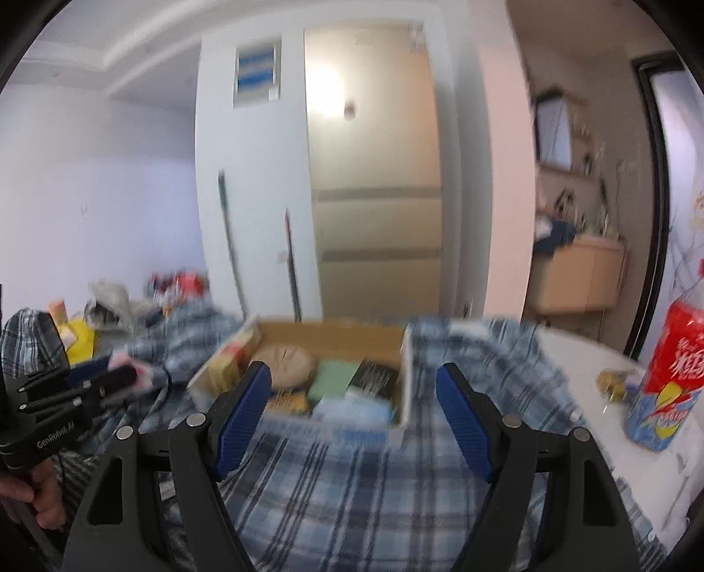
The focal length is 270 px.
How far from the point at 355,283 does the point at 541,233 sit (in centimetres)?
94.4

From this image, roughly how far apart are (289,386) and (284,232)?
4.776 feet

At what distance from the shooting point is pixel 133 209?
2133mm

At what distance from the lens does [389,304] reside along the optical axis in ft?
3.813

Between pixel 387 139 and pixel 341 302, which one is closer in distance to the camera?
pixel 387 139

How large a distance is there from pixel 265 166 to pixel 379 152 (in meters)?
0.858

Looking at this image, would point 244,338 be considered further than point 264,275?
No

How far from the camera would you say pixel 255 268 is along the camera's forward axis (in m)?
1.715

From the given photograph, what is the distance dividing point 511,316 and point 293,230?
1340 millimetres

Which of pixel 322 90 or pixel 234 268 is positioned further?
pixel 234 268

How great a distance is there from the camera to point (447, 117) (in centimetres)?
129.4

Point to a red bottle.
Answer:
(673,360)

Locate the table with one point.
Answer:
(585,365)

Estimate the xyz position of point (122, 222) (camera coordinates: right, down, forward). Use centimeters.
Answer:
(-239.0, -75.0, 201.0)

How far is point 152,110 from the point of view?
6.470 ft

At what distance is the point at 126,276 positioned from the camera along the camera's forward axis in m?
2.125

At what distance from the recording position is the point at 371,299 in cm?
116.3

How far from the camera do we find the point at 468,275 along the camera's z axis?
1426 millimetres

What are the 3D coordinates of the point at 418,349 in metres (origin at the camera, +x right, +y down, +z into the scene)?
(0.102, 0.083, 0.393)
